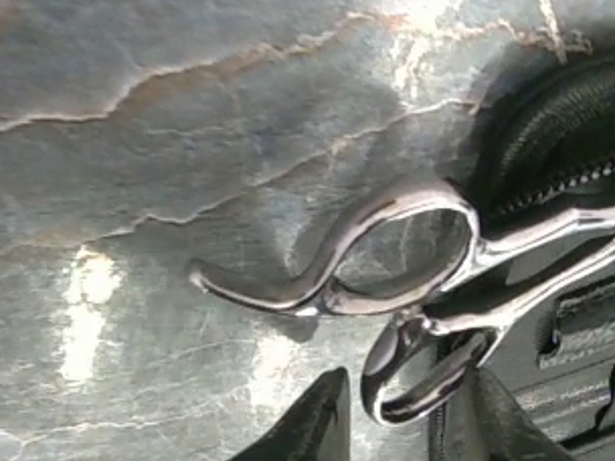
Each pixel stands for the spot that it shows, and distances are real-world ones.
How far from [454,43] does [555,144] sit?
0.025 m

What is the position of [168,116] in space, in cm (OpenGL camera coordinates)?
(-1.7, 1.4, -10.5)

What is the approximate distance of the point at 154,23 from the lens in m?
0.095

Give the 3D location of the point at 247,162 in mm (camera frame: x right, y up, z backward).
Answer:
(-8, 9, -114)

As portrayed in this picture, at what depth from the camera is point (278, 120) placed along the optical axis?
11.1 cm

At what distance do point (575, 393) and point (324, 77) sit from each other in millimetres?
123

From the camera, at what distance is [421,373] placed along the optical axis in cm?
16.2

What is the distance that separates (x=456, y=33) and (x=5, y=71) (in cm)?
5.7

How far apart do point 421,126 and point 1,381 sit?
76mm

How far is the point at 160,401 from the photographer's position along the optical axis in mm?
146

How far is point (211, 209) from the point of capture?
4.65 inches

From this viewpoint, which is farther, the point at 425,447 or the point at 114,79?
the point at 425,447

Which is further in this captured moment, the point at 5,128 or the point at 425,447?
the point at 425,447

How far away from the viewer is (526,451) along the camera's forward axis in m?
0.096

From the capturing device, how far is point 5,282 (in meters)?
0.114

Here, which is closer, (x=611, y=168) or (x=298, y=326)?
(x=611, y=168)

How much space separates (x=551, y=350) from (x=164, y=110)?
109 mm

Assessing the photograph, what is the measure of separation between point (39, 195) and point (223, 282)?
0.033 meters

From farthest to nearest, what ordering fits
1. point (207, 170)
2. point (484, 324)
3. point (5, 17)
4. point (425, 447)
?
point (425, 447)
point (484, 324)
point (207, 170)
point (5, 17)

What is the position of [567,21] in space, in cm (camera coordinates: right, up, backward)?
(3.9, 3.1, -11.6)

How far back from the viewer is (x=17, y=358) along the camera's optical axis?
125 millimetres

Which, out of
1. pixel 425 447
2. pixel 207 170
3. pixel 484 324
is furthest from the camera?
pixel 425 447

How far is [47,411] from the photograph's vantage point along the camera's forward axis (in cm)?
13.7
